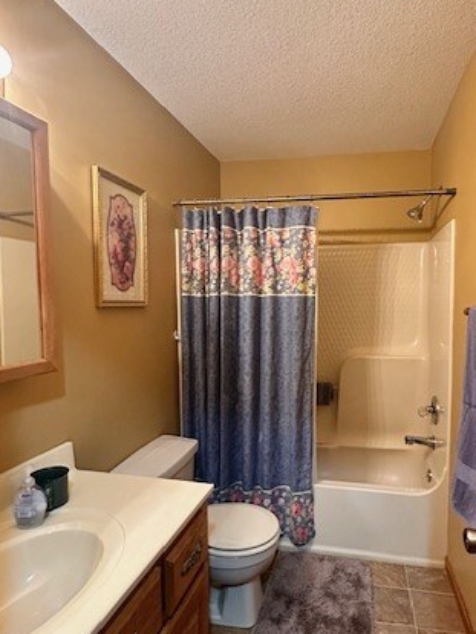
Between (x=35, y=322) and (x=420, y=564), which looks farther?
(x=420, y=564)

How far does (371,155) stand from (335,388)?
5.40 ft

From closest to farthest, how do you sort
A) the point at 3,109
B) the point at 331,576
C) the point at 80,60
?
1. the point at 3,109
2. the point at 80,60
3. the point at 331,576

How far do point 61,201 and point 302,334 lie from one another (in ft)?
3.92

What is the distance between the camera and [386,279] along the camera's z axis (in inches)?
103

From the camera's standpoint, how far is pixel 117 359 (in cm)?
171

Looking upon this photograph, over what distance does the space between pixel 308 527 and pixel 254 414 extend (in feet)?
2.22

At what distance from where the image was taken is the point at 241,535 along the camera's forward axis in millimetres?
1626

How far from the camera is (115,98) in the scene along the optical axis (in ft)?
5.57

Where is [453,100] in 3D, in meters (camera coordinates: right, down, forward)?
(1.07, -1.06, 1.79)

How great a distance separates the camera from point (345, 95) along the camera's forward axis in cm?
186

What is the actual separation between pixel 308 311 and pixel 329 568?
1.36 metres

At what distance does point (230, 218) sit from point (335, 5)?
3.35 ft

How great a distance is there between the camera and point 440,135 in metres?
2.14

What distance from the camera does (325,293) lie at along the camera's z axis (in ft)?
9.09

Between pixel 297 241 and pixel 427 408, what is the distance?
1.24 meters

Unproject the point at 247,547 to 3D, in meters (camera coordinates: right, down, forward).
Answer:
(0.05, 0.93, 1.53)

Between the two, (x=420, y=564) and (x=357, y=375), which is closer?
(x=420, y=564)

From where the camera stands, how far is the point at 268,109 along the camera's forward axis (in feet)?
6.71

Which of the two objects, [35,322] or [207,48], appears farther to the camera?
[207,48]

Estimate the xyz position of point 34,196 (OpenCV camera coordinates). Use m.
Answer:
(-0.60, -0.36, 1.27)

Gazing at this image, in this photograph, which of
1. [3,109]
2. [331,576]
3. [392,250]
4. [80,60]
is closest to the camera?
[3,109]

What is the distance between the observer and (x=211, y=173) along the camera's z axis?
106 inches
